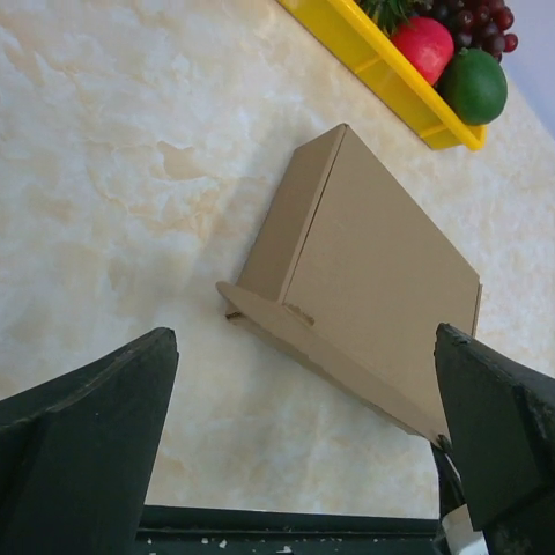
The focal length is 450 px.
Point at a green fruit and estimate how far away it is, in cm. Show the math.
Location: (473, 87)
Endpoints: (452, 59), (499, 115)
Span in pixels = √((499 - 452)² + (115 - 59)²) = 73 px
Physical span ≈ 8.1 cm
Depth = focal length × physical span / span in pixels = 450 × 8.1 / 73 = 49.9 cm
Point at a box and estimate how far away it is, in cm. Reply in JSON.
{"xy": [349, 282], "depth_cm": 35.8}
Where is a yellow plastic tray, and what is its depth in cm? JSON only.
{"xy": [339, 23], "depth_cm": 42.5}
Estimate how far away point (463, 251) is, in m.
0.62
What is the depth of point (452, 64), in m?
0.48
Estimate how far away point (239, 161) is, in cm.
38.4
